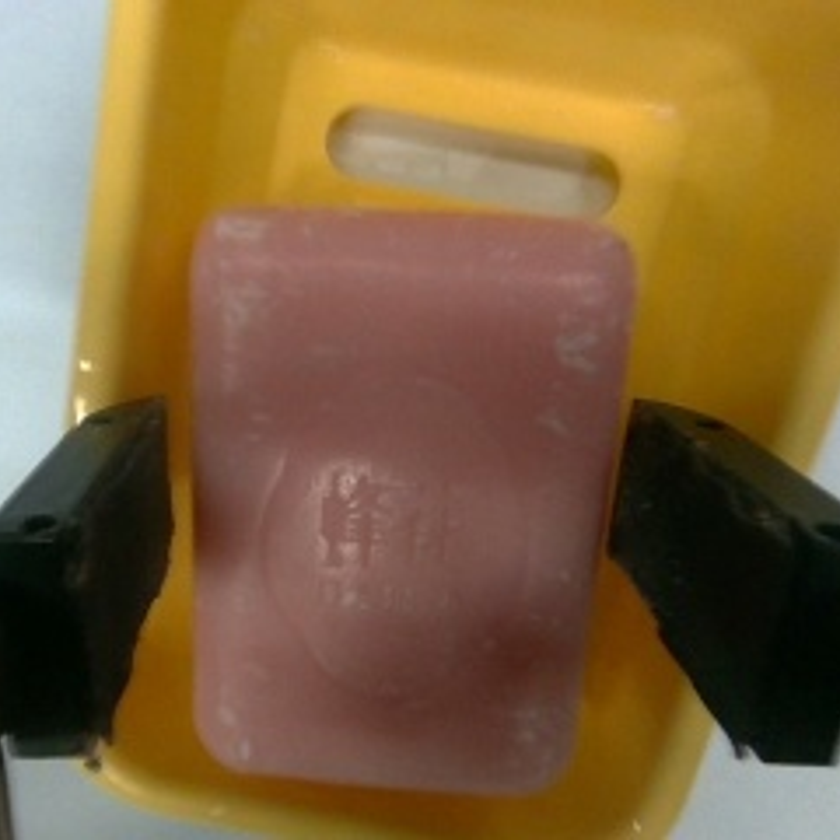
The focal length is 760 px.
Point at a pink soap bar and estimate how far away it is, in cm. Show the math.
Location: (414, 334)
Edges: (199, 487), (604, 511)
Size in pixels = √((604 - 199)² + (511 - 487)²) = 406 px
Physical size ≈ 4.2 cm
Distance from the camera = focal length · physical size / size in pixels = 760 · 4.2 / 406 = 7.9 cm
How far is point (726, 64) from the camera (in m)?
0.10
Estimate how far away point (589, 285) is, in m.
0.07
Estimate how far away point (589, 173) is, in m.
0.11
